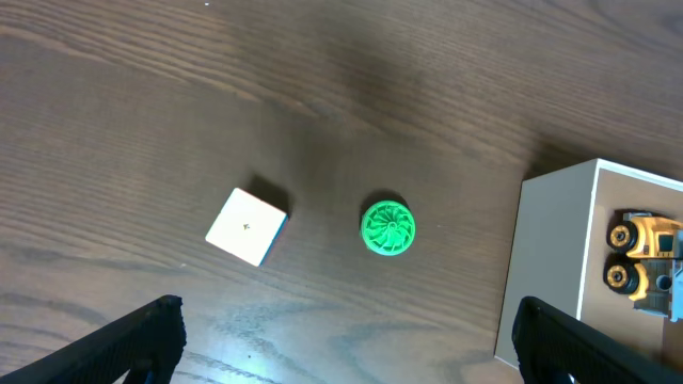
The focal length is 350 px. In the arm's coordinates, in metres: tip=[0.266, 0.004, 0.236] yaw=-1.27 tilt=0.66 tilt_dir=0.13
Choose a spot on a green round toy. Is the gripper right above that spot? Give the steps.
Green round toy: pixel (387, 224)
Going straight down, the gripper lands at: (307, 274)
Gap right in the picture ≈ 0.072 m
Gap up in the picture ≈ 0.048 m
Picture right, in the arm's axes = (cos(yaw), sin(yaw)) = (cos(-1.27), sin(-1.27)) = (0.296, -0.955)
Picture up, in the arm's axes = (-sin(yaw), cos(yaw)) = (0.955, 0.296)
Move = gap right · picture right + gap up · picture up = 0.072 · (0.296, -0.955) + 0.048 · (0.955, 0.296) = (0.067, -0.055) m
Goal = tip + move = (0.266, 0.004) + (0.067, -0.055) = (0.333, -0.051) m
Distance to move = √(0.067² + (-0.055)²) = 0.087 m
Lined up (within 0.02 m)? 0.087 ≥ 0.02, so no
